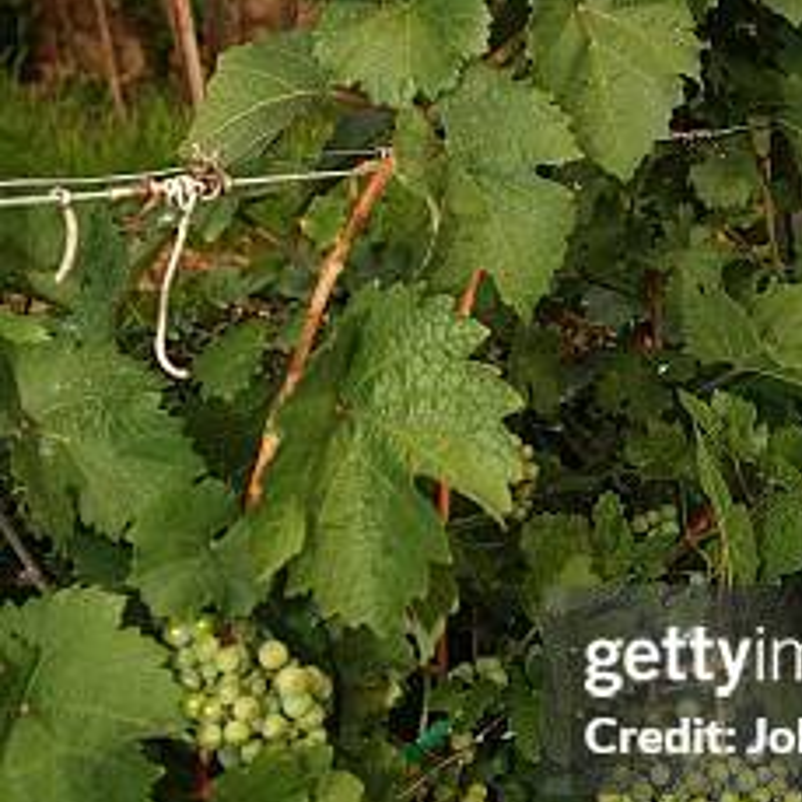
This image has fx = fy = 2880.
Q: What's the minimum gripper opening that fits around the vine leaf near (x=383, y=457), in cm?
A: 12 cm
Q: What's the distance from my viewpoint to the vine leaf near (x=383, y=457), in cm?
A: 139 cm
